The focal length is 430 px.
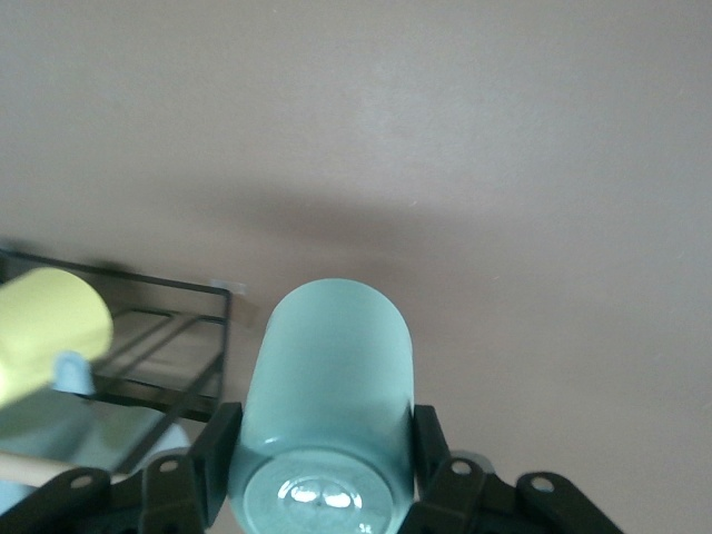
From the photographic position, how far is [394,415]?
0.14m

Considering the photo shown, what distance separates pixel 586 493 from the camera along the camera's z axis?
0.42 metres

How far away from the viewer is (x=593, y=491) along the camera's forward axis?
1.374 feet

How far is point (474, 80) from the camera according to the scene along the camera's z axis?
336 mm

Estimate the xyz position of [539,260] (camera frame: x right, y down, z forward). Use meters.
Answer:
(0.154, -0.007, 0.367)

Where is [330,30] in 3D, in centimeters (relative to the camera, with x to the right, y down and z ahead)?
(-2.2, -18.5, 33.2)

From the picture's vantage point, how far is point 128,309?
39.3 cm

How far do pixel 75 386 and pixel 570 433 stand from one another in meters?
0.41

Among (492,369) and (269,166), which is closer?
(269,166)

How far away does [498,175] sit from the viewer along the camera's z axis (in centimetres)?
35.2

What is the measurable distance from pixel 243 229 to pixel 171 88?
127 mm

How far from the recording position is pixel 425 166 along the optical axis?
0.35 meters

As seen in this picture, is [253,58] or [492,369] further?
[492,369]

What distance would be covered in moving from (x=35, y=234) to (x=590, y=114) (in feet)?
1.59

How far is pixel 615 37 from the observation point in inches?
12.73

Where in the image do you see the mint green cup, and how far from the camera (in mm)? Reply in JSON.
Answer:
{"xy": [327, 413], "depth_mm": 127}

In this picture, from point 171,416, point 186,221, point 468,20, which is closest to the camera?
point 171,416

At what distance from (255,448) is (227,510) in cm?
38.8
